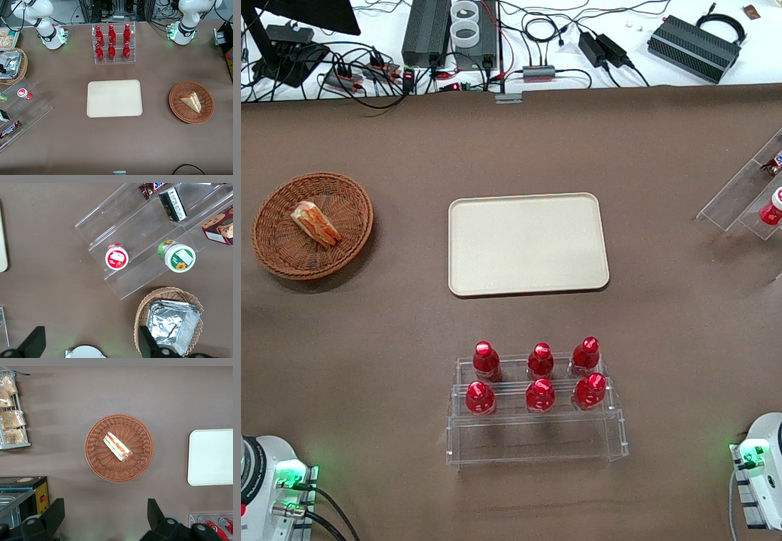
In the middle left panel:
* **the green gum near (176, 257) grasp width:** 2.1 inches
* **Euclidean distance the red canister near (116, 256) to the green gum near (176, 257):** 5.3 inches
